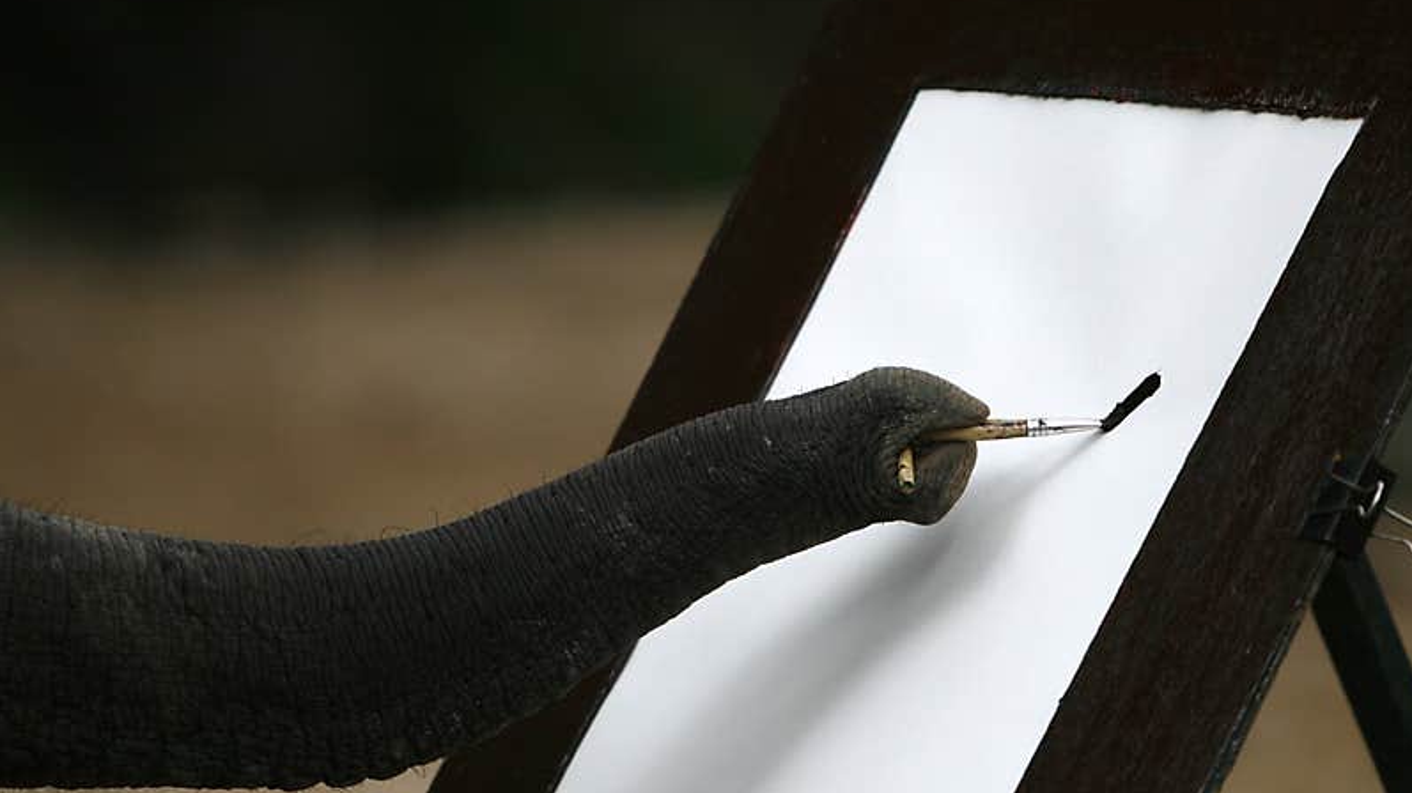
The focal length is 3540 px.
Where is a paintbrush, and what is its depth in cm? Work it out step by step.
Position in the image: (1028, 427)
Endpoints: (900, 459), (1157, 388)
Span in pixels = sqrt((1157 - 900)^2 + (459 - 388)^2) = 267 px
True span: about 16.2 cm
Depth = focal length * true span / span in pixels = 3540 * 16.2 / 267 = 214.8 cm
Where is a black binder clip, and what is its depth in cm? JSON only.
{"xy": [1361, 510], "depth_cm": 200.4}
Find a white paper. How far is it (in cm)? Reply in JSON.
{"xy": [922, 629], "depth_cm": 223.6}
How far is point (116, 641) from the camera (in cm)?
202.7
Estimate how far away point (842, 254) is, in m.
2.48
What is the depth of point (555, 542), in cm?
212.7
